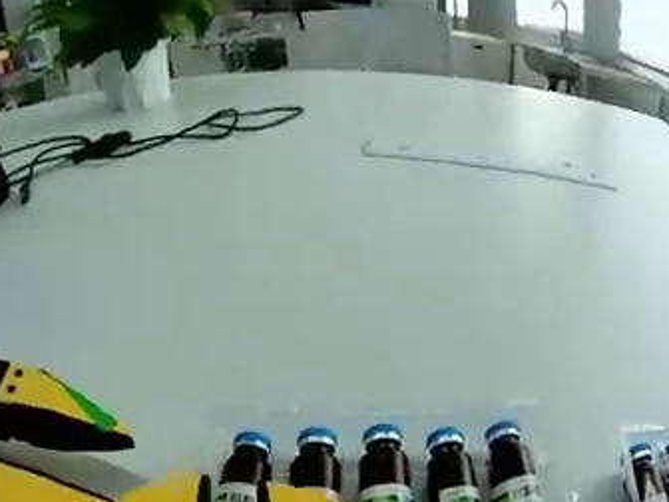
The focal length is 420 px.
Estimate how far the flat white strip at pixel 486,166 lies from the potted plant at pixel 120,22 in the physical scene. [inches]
24.6in
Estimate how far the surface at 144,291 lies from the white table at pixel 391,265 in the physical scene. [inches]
6.3in
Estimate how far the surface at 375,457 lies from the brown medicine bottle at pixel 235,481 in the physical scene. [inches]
2.0in
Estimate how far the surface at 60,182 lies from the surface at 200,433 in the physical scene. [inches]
16.3in
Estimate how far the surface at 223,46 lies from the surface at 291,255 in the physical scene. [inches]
181.2in
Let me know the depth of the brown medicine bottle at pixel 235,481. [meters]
0.119m
